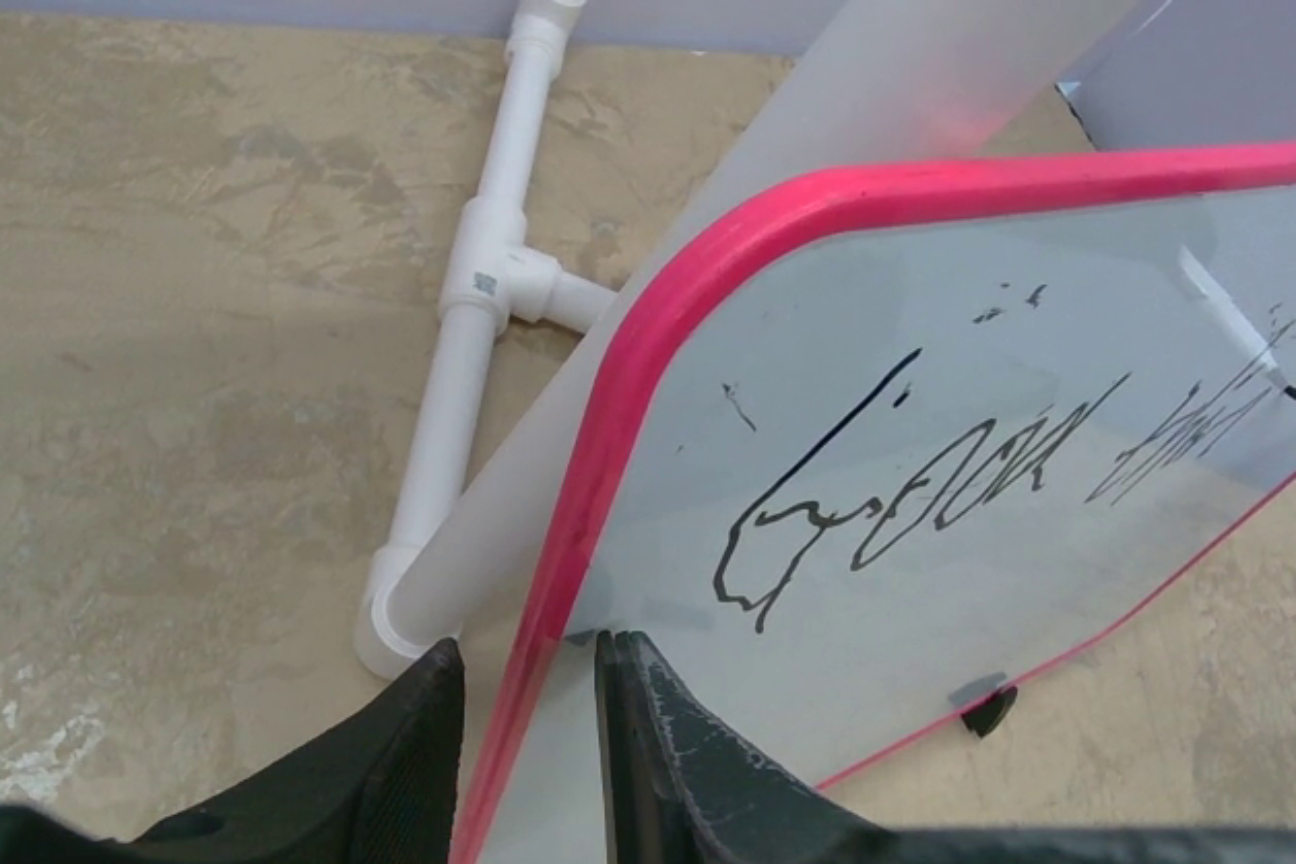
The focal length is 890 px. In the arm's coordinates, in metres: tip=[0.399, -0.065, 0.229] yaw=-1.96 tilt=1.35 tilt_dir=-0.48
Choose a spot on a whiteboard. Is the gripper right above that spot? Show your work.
Whiteboard: pixel (940, 427)
Spot straight below the gripper: (544, 648)
Error right in the image ≈ 0.059 m
Error up in the image ≈ 0.035 m
Image right, in the arm's axes = (cos(yaw), sin(yaw)) = (cos(-1.96), sin(-1.96)) = (-0.379, -0.925)
Image up, in the arm's axes = (-sin(yaw), cos(yaw)) = (0.925, -0.379)
Move = error right × image right + error up × image up = 0.059 × (-0.379, -0.925) + 0.035 × (0.925, -0.379) = (0.010, -0.068) m
Target = tip + move = (0.399, -0.065) + (0.010, -0.068) = (0.409, -0.133) m
Length of the move = √(0.010² + (-0.068)²) = 0.069 m
Lined up (within 0.02 m)? 0.069 ≥ 0.02, so no
